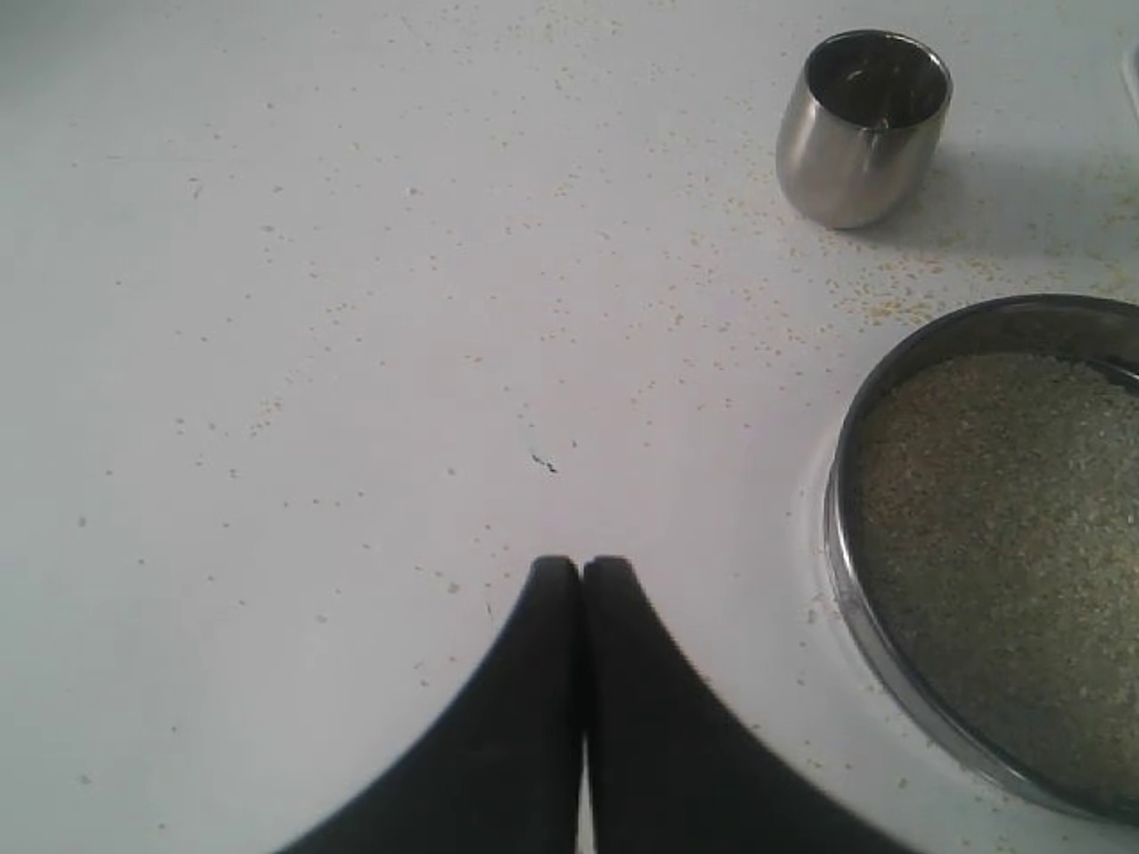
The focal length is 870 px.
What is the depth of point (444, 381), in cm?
42.3
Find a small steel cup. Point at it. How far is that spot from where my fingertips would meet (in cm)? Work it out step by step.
Where the fingertips would meet: at (578, 621), depth ≈ 12.0 cm
Small steel cup: at (837, 137), depth ≈ 40.1 cm
Forward = object depth - fingertip depth = 40.1 - 12.0 = 28.1 cm
Right of the fingertips ≈ 12.2 cm
Down from the fingertips ≈ -14.6 cm
Straight-line distance = √(forward² + right² + down²) = √(28.1² + 12.2² + (-14.6)²) = 33.9 cm
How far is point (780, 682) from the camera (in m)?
0.35
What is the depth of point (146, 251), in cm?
46.9
